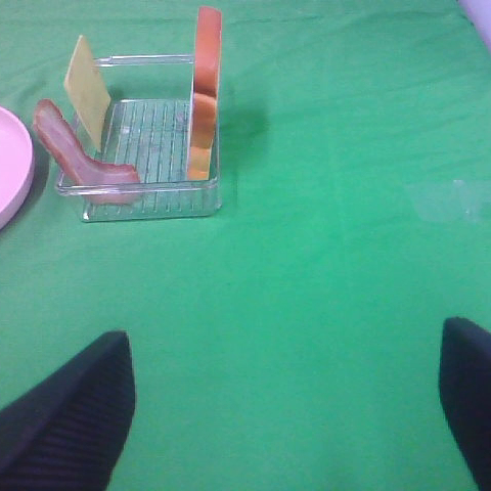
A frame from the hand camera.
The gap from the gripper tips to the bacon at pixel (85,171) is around 14.8 inches.
